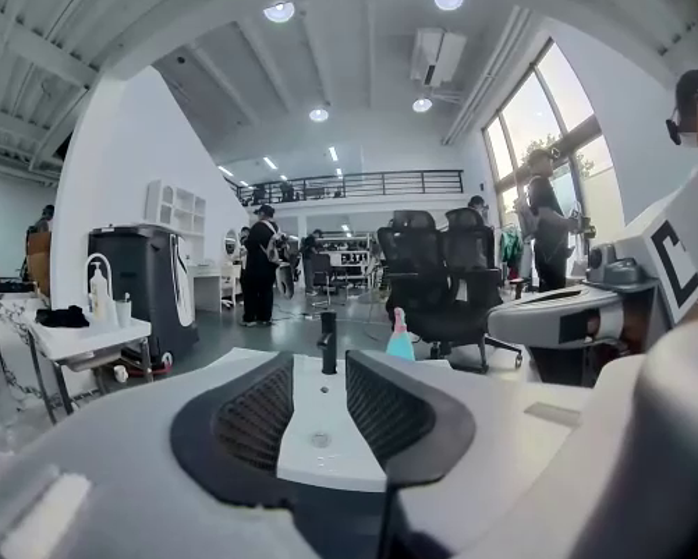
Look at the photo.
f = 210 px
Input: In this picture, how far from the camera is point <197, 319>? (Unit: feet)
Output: 7.9
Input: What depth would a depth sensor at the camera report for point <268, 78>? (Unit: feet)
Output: 12.7
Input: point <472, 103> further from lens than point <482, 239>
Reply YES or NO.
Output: YES
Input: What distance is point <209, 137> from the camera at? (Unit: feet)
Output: 16.8
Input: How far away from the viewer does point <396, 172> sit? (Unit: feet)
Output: 19.2
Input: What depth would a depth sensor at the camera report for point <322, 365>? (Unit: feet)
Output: 1.9
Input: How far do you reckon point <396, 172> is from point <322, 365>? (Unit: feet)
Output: 21.3
